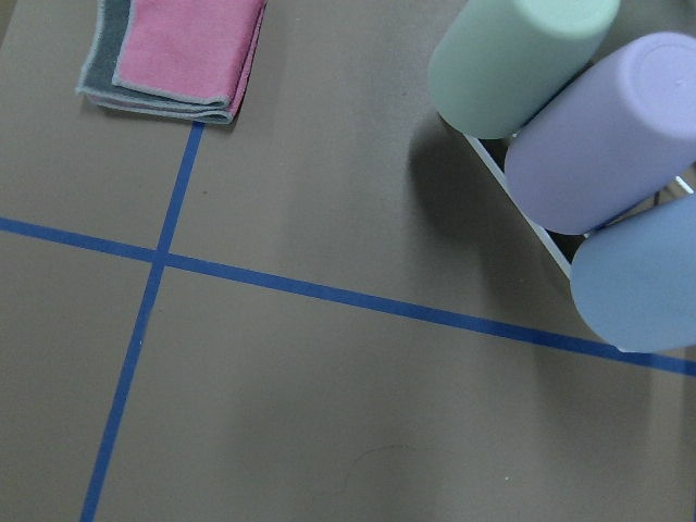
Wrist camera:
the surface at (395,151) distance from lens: 38.6 centimetres
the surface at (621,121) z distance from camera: 22.3 centimetres
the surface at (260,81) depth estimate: 40.6 centimetres
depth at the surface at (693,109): 21.5 centimetres
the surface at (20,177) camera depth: 40.7 centimetres
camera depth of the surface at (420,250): 37.2 centimetres
